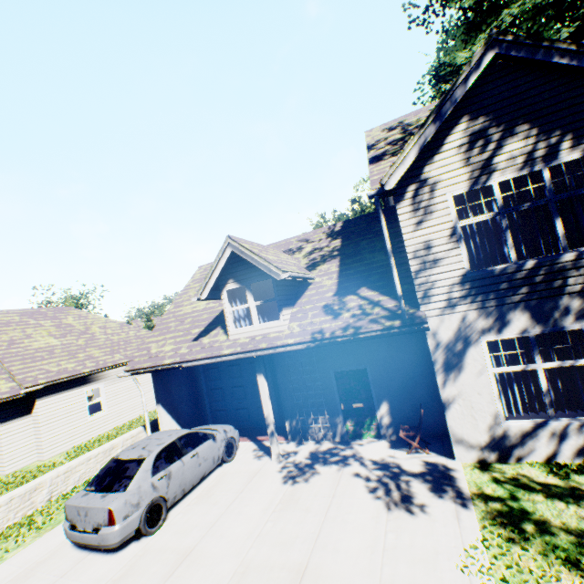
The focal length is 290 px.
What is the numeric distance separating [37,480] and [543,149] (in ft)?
53.4

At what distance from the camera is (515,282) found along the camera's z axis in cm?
655

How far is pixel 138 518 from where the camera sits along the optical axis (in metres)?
6.38

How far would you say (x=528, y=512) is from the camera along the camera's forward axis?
17.0ft

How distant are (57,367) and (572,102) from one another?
2135 cm

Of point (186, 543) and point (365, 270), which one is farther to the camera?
point (365, 270)

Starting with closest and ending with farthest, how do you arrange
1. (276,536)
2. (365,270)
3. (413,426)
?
(276,536) < (413,426) < (365,270)

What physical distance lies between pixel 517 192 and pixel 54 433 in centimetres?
2003

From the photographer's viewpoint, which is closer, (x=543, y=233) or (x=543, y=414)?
(x=543, y=233)

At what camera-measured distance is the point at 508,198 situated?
6789 mm

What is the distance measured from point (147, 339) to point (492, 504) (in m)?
11.9

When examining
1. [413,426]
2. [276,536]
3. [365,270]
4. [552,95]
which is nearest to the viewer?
[276,536]

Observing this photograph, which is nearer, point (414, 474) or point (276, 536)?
point (276, 536)

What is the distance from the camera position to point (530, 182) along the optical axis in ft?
22.0

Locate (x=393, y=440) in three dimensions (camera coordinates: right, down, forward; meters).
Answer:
(3.01, 4.39, 8.65)

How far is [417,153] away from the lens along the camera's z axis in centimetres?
681

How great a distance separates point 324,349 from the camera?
9539mm

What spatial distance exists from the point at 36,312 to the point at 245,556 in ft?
65.8

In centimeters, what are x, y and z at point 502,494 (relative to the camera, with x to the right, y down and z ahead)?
(413, 397, 573)

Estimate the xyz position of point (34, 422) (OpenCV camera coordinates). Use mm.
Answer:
(-12001, 6053, 13594)

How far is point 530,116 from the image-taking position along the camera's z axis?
253 inches

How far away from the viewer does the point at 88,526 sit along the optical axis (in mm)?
6223

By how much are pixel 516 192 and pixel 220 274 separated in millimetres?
8065
